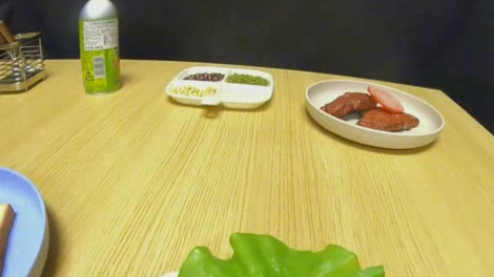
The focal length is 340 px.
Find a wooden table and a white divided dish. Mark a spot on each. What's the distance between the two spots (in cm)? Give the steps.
Wooden table: pixel (179, 176), depth ~ 32.6 cm
White divided dish: pixel (221, 86), depth ~ 52.8 cm
Gap in the image plane ~ 15.1 cm
Depth gap = 52.8 - 32.6 = 20.2 cm
Distance = sqrt(gap in the image plane**2 + depth gap**2) = sqrt(15.1**2 + 20.2**2) = 25.2 cm
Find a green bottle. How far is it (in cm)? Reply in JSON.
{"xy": [100, 42], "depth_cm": 44.9}
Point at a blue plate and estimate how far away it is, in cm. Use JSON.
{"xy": [11, 187], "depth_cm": 23.0}
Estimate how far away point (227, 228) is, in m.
0.264
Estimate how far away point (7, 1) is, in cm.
71.4
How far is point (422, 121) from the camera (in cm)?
47.3
